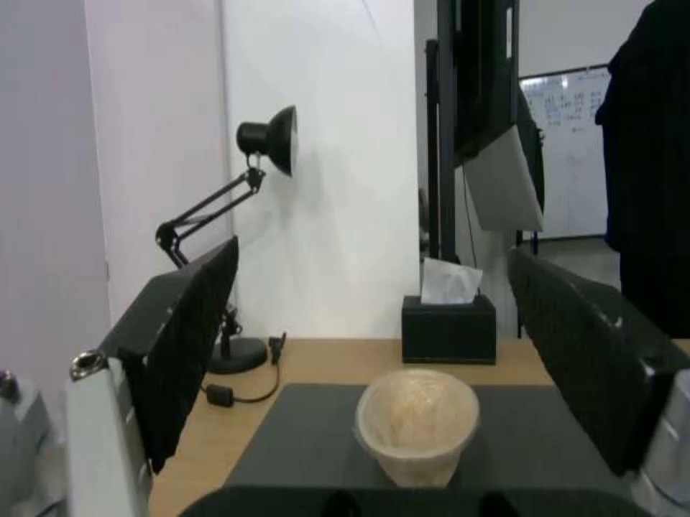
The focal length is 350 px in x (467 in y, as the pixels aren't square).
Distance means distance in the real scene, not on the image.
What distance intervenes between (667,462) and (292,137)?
30.91 inches

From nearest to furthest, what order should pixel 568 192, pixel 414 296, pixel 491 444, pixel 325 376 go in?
pixel 491 444 < pixel 325 376 < pixel 414 296 < pixel 568 192

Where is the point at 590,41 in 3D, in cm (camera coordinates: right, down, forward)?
(192.6, -127.7, 270.8)

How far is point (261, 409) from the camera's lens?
2.083 feet

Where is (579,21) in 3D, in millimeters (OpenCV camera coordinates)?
(1846, -1393, 2714)

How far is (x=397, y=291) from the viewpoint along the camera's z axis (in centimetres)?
94.2

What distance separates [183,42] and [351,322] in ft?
2.442

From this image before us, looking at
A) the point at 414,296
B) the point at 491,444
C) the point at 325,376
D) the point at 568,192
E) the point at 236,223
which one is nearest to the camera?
the point at 491,444

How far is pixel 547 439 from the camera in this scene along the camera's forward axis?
50.9 cm

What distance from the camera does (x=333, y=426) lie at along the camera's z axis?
566 mm

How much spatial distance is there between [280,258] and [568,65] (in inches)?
113.01

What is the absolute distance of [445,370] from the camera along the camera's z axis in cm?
73.8

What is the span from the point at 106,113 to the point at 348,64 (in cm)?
72.1

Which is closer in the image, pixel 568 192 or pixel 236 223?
pixel 236 223

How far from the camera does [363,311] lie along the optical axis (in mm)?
962

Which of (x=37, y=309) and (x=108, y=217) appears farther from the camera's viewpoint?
(x=108, y=217)

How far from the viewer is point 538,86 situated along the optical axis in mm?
2676

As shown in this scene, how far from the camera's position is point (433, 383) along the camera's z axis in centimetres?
53.7

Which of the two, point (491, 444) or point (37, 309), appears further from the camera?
point (37, 309)

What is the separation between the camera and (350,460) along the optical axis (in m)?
0.490

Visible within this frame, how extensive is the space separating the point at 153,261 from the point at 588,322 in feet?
3.754

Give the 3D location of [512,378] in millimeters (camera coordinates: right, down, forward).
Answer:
(333, 176, 689)

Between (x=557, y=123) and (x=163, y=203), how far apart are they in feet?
9.181
